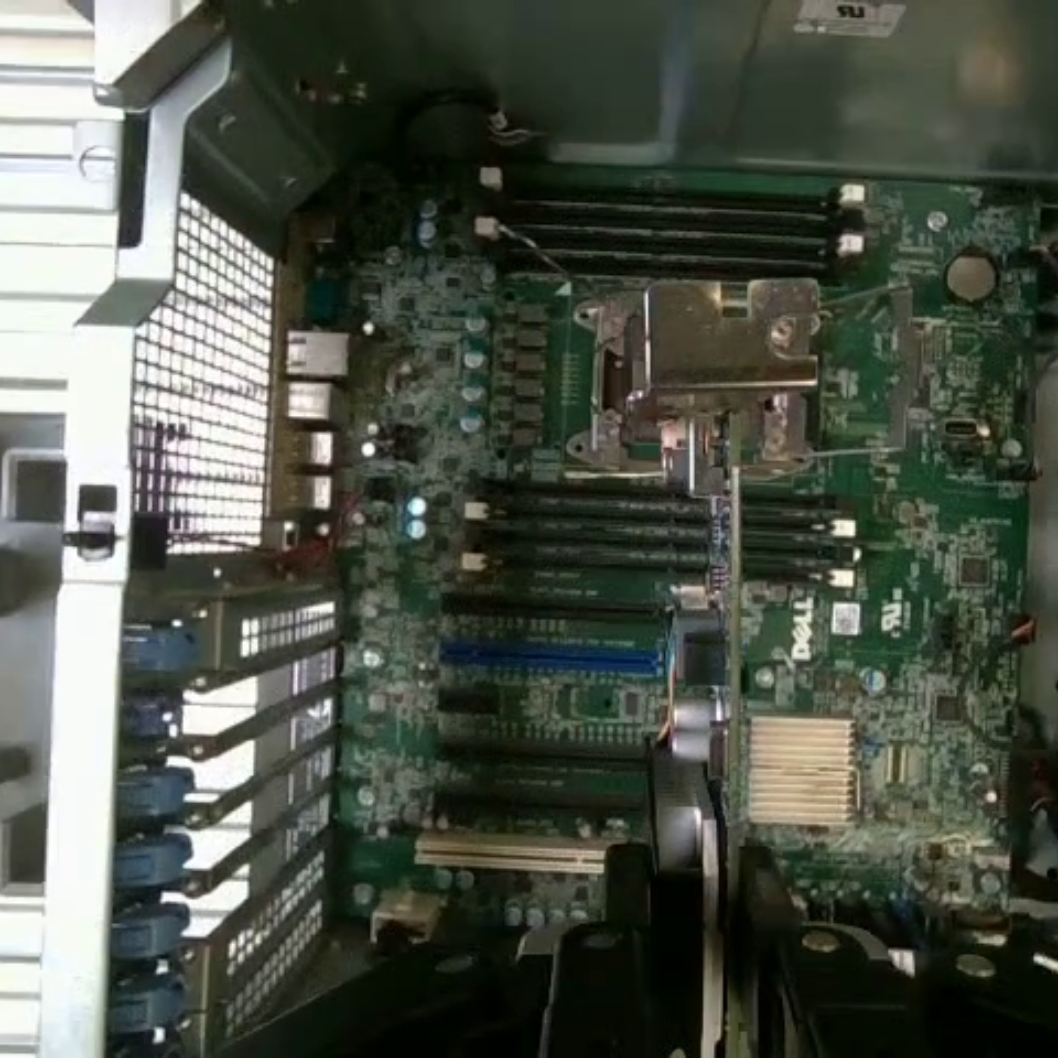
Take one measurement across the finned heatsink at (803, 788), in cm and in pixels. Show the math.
True span ≈ 4.6 cm
Edge pixels: (803, 717), (803, 827)
Apparent span = 827 - 717 = 110 px
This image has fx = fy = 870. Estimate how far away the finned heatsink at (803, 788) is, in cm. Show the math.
Distance from the camera = focal length * true span / apparent span = 870 * 4.6 / 110 = 36.4 cm
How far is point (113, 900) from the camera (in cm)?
21.9
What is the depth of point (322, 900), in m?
0.35
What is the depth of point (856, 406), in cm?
36.3
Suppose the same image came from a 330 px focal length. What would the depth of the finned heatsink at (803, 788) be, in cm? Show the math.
Distance from the camera = focal length * true span / apparent span = 330 * 4.6 / 110 = 13.8 cm
